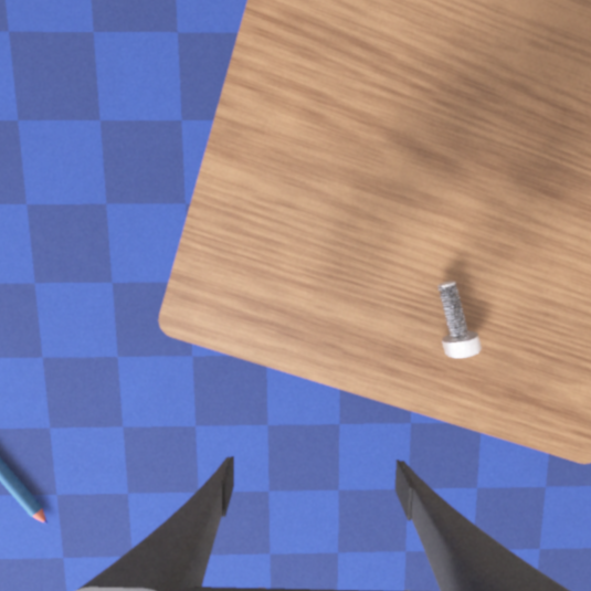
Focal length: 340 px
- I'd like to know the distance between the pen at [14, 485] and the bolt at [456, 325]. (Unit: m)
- 0.333 metres
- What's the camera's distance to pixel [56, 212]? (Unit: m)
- 0.232 metres
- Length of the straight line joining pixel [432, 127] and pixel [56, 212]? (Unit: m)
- 0.257 metres
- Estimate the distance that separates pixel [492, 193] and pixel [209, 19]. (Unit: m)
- 0.216 metres
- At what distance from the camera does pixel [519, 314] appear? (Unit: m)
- 0.243 metres
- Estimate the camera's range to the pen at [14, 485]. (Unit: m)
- 0.246 metres
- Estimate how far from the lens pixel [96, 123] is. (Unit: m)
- 0.226 metres
